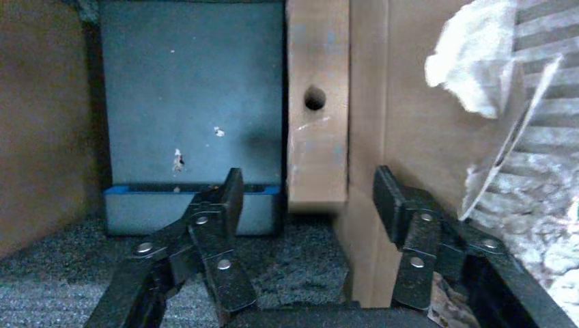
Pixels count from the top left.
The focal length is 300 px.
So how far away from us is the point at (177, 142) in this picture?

11.1 in.

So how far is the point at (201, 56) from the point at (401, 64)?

7.2 in.

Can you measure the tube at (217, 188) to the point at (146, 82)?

No tube in this image.

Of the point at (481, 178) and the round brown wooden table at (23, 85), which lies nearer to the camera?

Can't see any round brown wooden table.

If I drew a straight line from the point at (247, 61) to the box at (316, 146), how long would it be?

4.1 in.

